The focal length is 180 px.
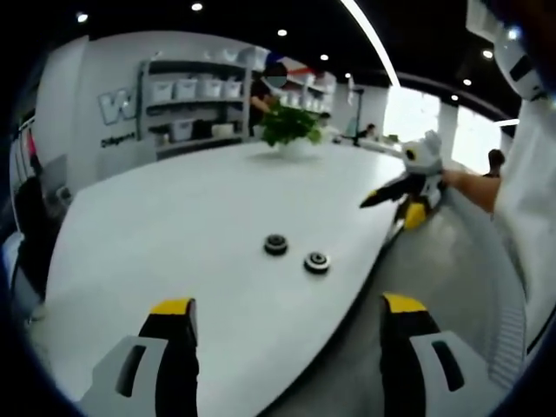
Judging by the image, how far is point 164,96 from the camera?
1416 mm

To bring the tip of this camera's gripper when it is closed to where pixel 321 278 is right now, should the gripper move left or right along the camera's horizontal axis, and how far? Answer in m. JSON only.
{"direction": "right", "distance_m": 0.059}

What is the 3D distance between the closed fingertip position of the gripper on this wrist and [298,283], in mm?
164

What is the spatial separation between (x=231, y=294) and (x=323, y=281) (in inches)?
5.64

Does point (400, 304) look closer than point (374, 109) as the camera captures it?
Yes

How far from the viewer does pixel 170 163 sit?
85.9 centimetres

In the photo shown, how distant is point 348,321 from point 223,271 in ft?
0.711

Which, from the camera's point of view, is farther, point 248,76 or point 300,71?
point 300,71

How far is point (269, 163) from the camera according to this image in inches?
33.97

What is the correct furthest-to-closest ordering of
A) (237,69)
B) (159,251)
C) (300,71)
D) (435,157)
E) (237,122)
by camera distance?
(300,71)
(237,122)
(237,69)
(159,251)
(435,157)

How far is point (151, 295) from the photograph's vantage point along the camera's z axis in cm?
20.9

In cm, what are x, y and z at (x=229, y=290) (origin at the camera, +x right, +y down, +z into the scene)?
(-7.9, 11.4, 24.7)

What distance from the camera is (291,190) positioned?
584 millimetres

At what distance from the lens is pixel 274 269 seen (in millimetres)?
293

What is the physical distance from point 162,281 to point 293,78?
3.627 meters

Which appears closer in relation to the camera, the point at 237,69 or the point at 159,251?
the point at 159,251

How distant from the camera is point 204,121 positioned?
80.77 inches

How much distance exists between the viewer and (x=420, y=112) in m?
3.359

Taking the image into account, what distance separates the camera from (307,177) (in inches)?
28.24

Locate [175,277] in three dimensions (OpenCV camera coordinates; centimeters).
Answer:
(-17.5, 10.5, 25.1)

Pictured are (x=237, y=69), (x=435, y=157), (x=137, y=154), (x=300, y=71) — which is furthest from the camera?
(x=300, y=71)

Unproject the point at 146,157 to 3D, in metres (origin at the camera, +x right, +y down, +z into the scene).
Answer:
(-0.902, -0.366, 0.928)

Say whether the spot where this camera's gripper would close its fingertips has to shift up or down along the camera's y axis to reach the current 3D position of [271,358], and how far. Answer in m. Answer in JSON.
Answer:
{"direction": "down", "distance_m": 0.109}

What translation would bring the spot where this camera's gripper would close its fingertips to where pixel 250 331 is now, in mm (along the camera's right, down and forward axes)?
(-45, 90, 79)

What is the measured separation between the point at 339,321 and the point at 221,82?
257.6 centimetres

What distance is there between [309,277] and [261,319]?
10.6 cm

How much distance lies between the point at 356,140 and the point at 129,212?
231.4cm
